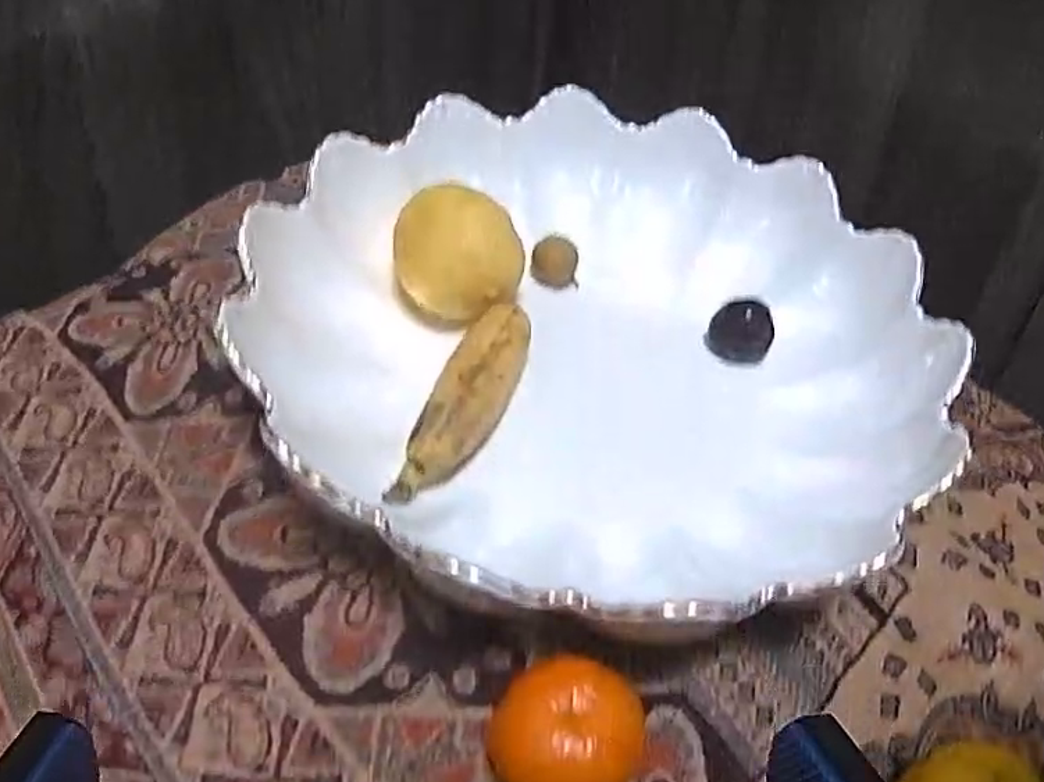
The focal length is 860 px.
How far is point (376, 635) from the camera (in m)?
0.28
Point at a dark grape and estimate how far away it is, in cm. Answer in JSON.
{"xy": [741, 329], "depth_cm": 34.5}
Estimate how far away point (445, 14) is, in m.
0.50
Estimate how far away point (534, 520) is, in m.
0.31
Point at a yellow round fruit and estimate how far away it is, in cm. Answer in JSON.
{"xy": [456, 253], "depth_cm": 33.7}
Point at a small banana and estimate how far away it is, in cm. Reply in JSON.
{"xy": [463, 406], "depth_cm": 30.2}
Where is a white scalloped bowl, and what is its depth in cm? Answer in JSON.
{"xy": [832, 511], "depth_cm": 28.8}
